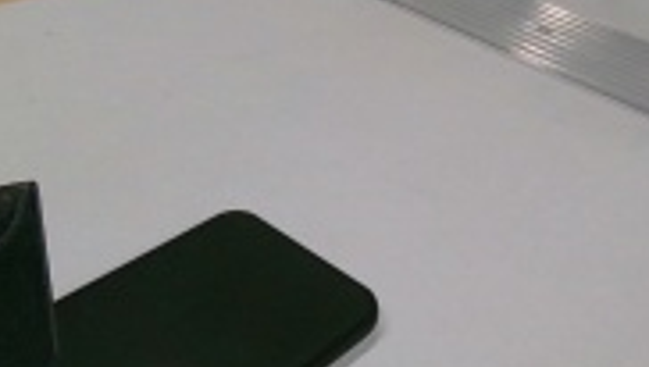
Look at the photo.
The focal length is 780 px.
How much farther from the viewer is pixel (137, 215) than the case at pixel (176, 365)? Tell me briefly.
Pixel (137, 215) is farther by 0.074 m.

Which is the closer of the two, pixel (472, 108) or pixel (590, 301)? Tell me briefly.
Pixel (590, 301) is closest.

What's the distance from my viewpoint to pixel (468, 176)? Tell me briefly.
It's roughly 0.358 m from the lens.

